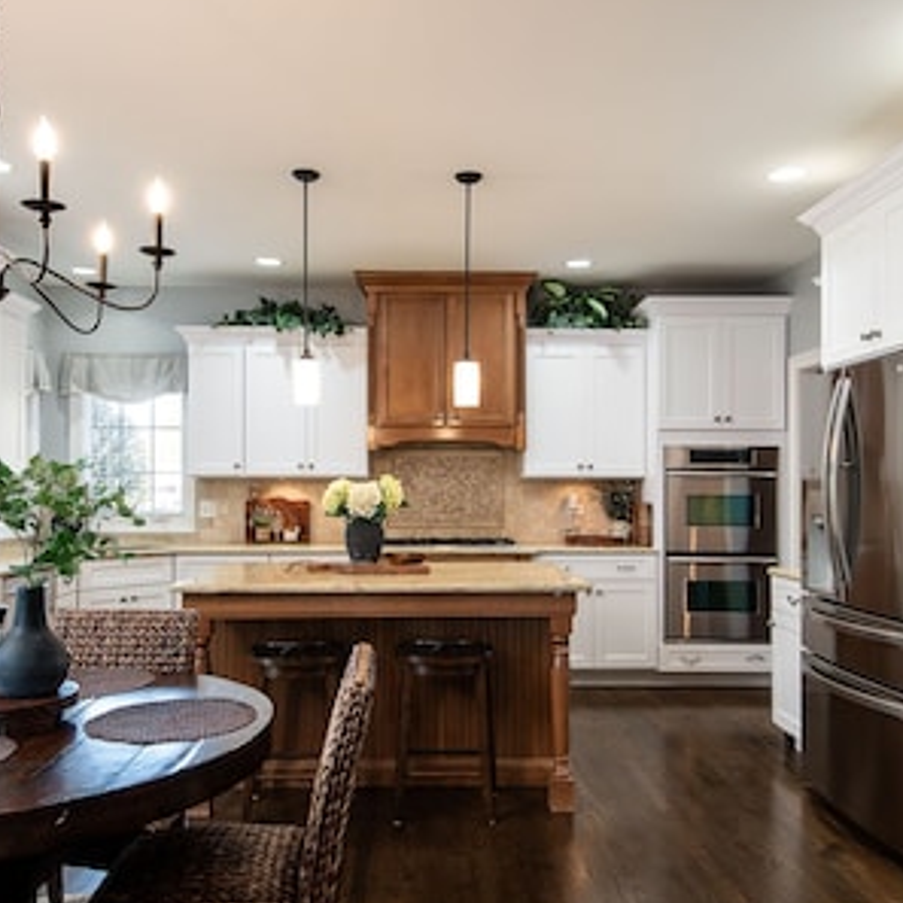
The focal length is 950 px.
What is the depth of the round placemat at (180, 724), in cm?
206.6
